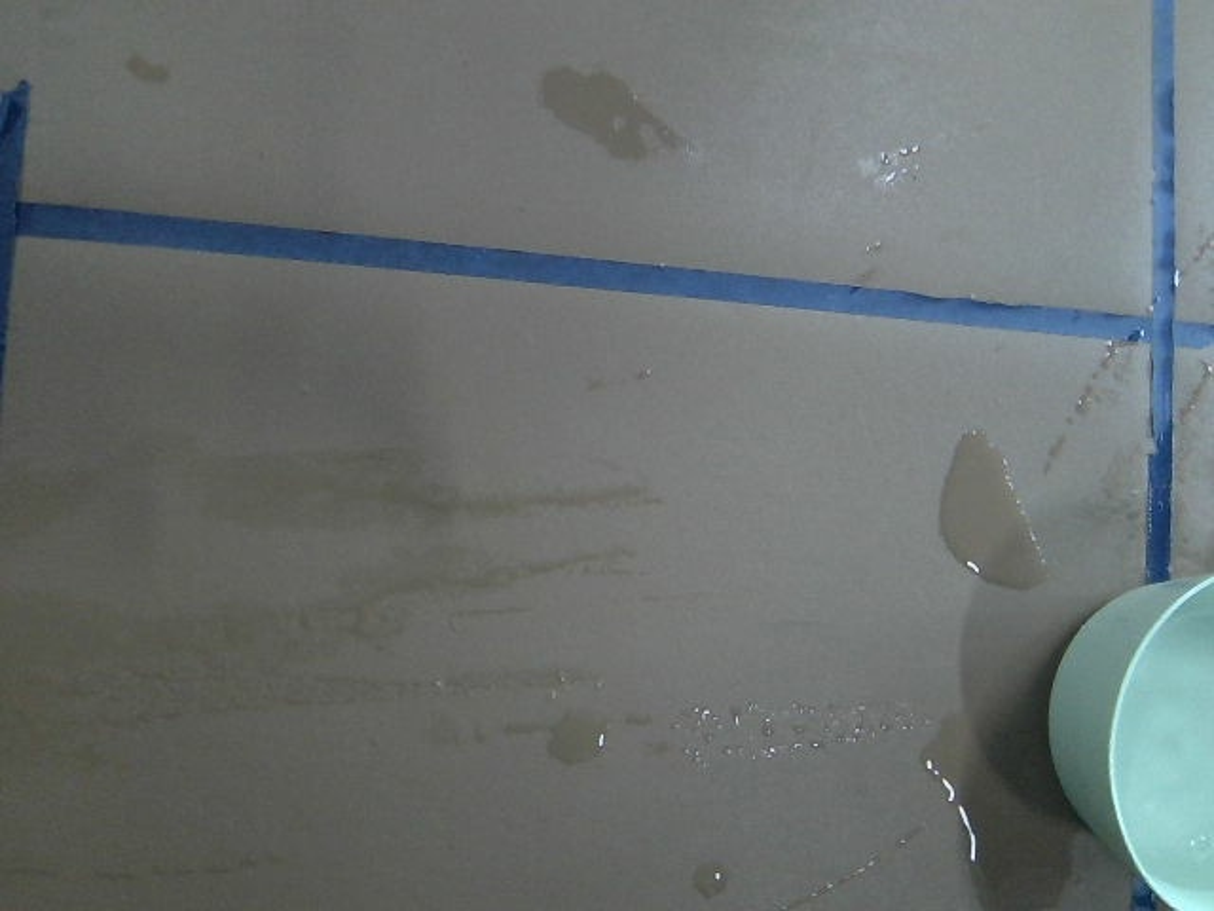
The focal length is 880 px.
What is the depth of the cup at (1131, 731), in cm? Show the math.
Physical size ≈ 8.8 cm
Opposite edges: (1131, 591), (1131, 864)
Apparent size = 864 - 591 = 273 px
Depth = focal length * physical size / apparent size = 880 * 8.8 / 273 = 28.4 cm
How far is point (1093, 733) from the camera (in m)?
0.282
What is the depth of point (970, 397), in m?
0.316
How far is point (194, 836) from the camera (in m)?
0.261
